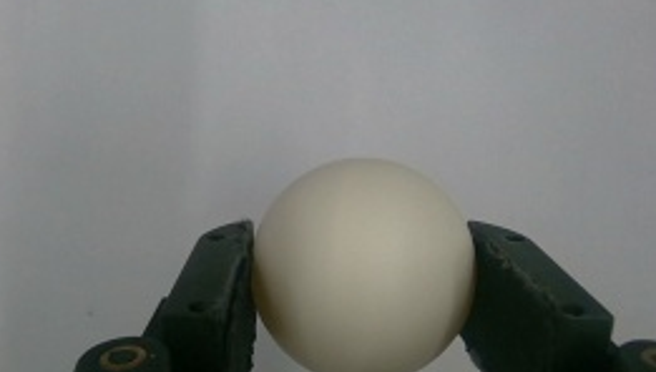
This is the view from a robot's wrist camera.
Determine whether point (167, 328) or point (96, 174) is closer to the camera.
point (167, 328)
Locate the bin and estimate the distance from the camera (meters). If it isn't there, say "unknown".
unknown
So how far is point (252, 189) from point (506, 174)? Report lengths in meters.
approx. 0.083 meters
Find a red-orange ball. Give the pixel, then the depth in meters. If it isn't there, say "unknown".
unknown
